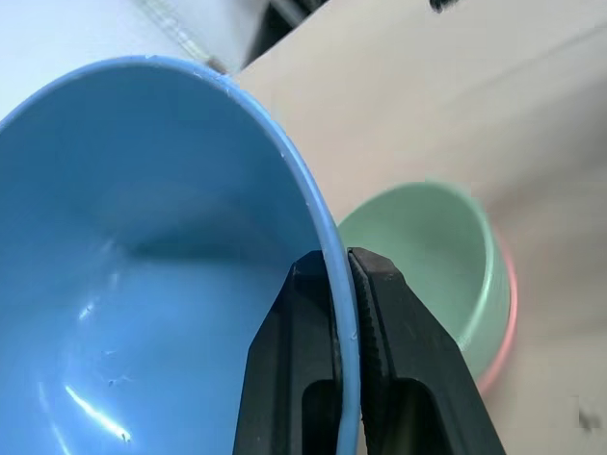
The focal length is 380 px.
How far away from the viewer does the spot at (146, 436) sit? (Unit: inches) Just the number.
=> 5.2
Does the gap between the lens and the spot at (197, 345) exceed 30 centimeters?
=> no
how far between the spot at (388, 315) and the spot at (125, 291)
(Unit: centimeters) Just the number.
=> 11.8
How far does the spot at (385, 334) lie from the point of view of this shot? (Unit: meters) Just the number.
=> 0.061
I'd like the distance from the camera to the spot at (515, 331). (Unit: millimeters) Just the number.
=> 203
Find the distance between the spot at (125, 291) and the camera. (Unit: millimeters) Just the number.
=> 147
